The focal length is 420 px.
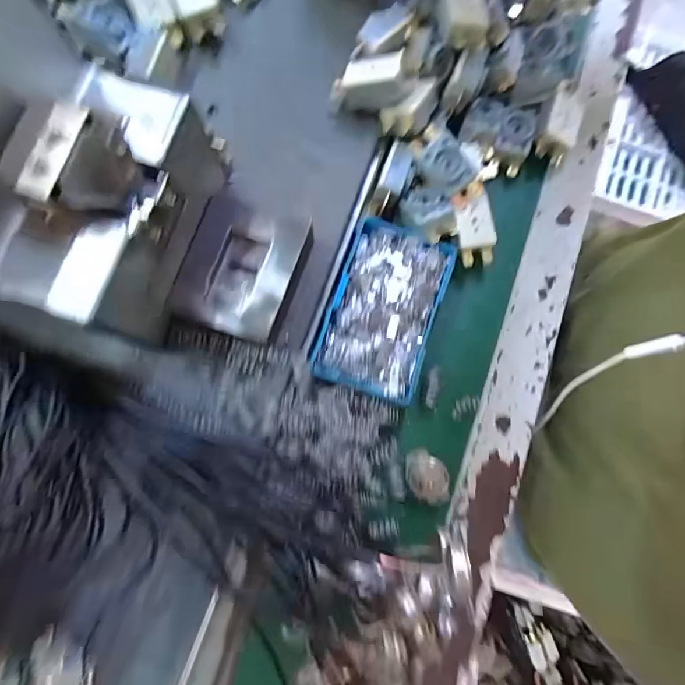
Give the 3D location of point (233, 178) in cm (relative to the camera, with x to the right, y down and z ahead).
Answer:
(-7.6, -11.3, 29.4)

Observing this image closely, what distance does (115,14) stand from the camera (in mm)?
285

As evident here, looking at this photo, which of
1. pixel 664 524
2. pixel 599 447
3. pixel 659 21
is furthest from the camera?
pixel 659 21

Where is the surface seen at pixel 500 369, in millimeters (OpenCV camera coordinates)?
(112, 19, 303)

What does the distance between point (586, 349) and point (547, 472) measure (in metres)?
0.098

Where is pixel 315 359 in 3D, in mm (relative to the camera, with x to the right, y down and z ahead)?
(-18, 11, 279)

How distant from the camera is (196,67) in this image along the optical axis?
0.996 feet

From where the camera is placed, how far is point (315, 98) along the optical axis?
31.1 centimetres

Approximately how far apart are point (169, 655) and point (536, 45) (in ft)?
1.607

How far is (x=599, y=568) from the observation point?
266 mm

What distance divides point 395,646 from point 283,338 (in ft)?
0.566

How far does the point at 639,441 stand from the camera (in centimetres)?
27.2

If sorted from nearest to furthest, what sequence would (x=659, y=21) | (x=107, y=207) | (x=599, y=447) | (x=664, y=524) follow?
(x=107, y=207) → (x=664, y=524) → (x=599, y=447) → (x=659, y=21)

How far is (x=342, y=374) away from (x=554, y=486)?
18.4 cm

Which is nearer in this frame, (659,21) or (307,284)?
(307,284)

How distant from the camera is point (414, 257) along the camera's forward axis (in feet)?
0.968

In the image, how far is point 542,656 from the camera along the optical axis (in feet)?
2.246

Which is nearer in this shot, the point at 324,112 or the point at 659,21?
the point at 324,112

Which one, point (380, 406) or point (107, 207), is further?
point (380, 406)

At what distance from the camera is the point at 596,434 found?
0.300 meters

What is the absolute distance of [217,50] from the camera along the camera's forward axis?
0.306 metres

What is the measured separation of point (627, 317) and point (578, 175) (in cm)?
11.6

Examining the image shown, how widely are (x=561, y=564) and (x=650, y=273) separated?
20.9cm
